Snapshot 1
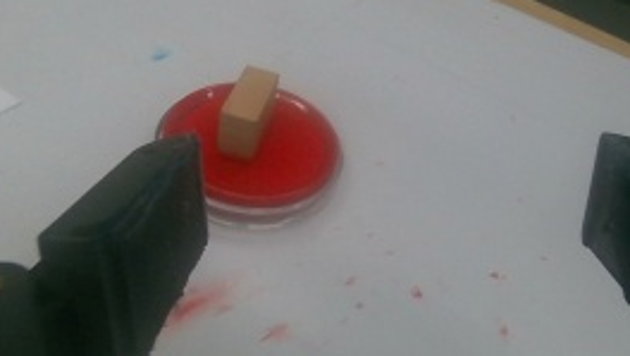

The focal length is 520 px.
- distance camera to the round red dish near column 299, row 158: 22.3 centimeters
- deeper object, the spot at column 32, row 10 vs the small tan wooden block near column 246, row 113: the spot at column 32, row 10
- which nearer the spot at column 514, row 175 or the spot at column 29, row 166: the spot at column 29, row 166
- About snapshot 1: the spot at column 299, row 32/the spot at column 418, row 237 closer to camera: the spot at column 418, row 237
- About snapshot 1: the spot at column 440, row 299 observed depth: 20.5 centimeters
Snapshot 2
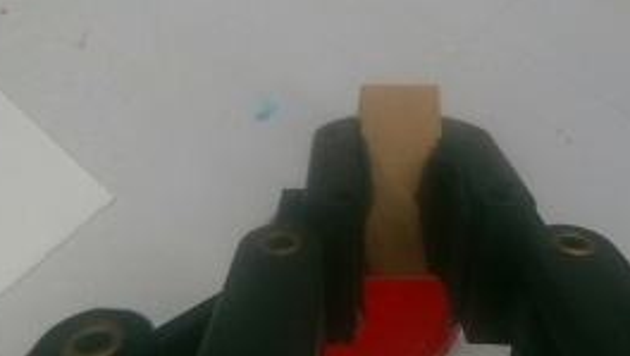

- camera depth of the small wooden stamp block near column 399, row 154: 10.4 centimeters
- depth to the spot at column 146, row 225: 20.7 centimeters
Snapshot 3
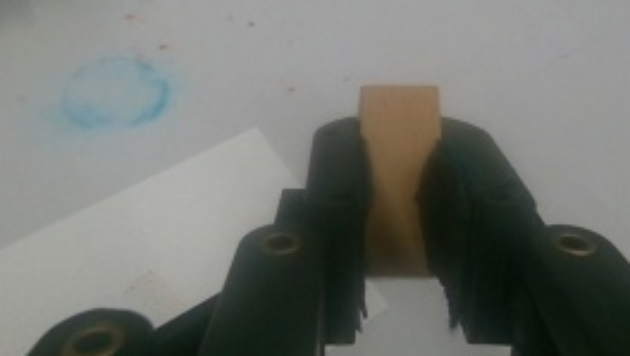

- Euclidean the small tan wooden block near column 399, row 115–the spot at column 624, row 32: 28.8 centimeters
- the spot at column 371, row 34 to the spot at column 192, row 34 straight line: 10.0 centimeters
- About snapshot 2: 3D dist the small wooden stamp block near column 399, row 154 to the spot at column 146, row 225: 13.4 centimeters
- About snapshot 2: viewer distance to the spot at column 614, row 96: 24.4 centimeters
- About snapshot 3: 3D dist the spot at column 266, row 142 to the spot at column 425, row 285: 10.0 centimeters
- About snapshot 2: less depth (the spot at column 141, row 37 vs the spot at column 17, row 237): the spot at column 17, row 237
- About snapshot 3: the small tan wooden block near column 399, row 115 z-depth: 11.0 centimeters
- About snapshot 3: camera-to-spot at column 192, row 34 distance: 28.2 centimeters
